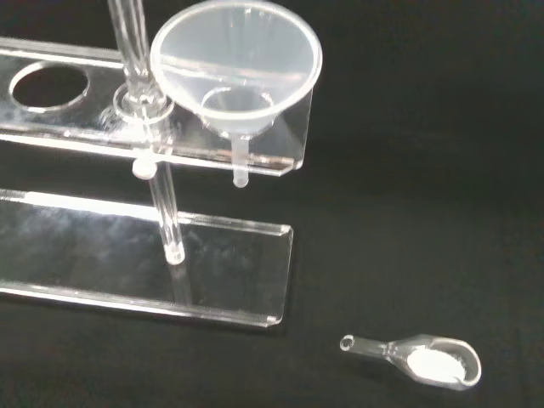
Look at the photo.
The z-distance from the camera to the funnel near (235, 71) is 0.31 metres.
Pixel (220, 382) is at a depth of 0.39 metres.
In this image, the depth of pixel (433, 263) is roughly 0.47 metres.
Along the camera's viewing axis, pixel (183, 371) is 0.40 metres out.
